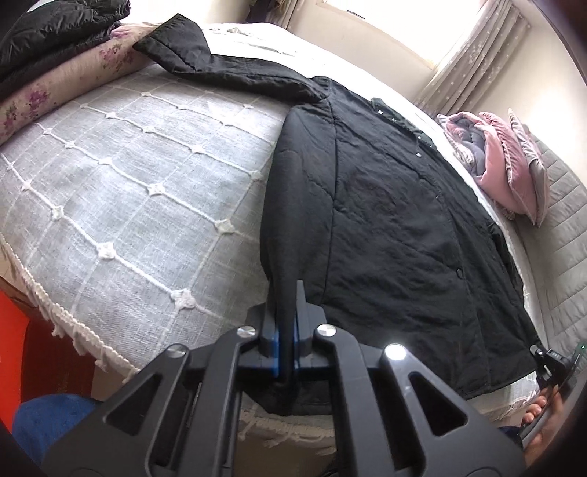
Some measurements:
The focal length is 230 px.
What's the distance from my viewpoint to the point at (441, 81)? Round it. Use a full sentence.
The point at (441, 81) is at a depth of 59 in.
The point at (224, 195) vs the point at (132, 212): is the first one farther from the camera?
Yes.
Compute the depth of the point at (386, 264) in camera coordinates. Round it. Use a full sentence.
The point at (386, 264) is at a depth of 8 in.
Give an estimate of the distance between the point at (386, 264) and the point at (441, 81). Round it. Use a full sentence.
The vector from the point at (386, 264) to the point at (441, 81) has a length of 100 in.
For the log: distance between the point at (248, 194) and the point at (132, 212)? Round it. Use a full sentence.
In the real scene, the point at (248, 194) and the point at (132, 212) are separated by 4 in, point to point.
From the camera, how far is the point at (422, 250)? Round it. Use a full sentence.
As far as I can tell, the point at (422, 250) is 9 in from the camera.
